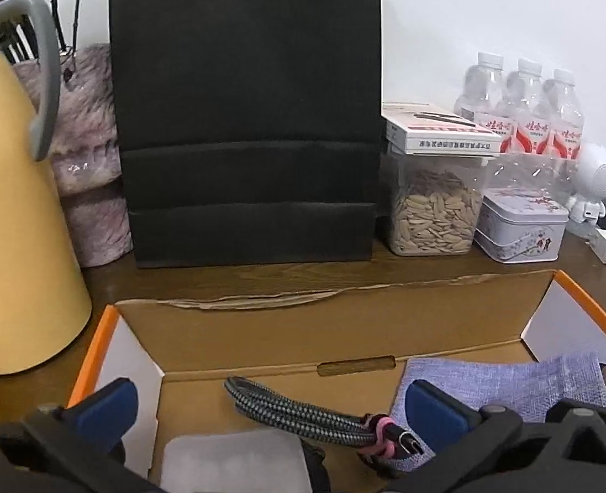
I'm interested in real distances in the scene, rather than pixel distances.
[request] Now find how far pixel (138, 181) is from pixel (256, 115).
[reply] I'd say 0.134 meters.
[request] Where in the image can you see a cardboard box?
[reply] (383, 326)
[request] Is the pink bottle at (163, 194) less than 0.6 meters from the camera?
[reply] There isn't a pink bottle in this view.
